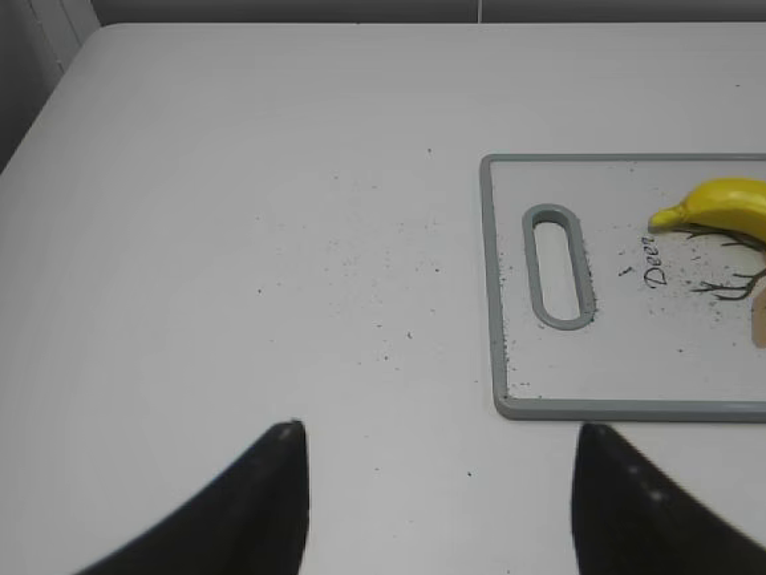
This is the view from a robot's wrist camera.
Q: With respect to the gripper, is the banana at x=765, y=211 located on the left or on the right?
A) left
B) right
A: B) right
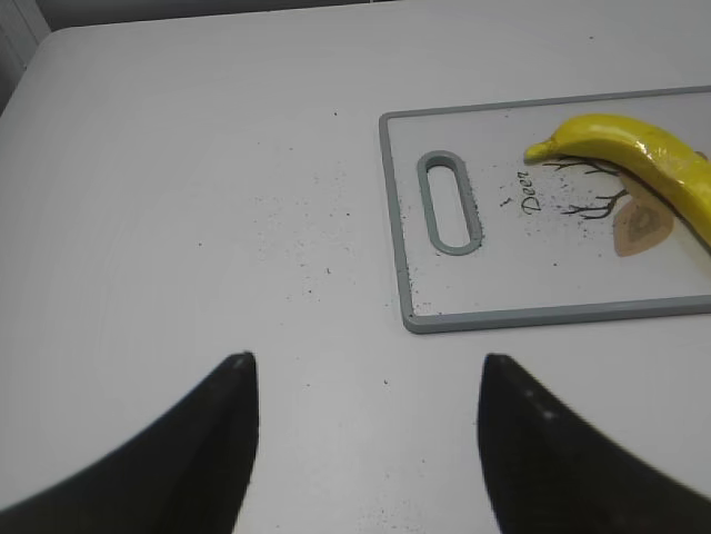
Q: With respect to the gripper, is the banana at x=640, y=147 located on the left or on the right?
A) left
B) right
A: B) right
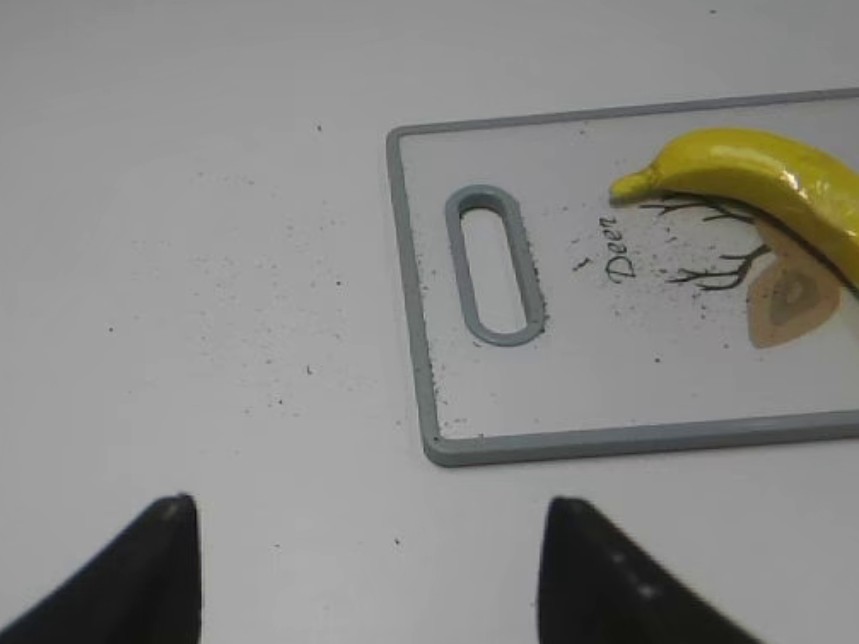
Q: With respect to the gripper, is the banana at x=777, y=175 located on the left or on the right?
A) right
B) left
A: A) right
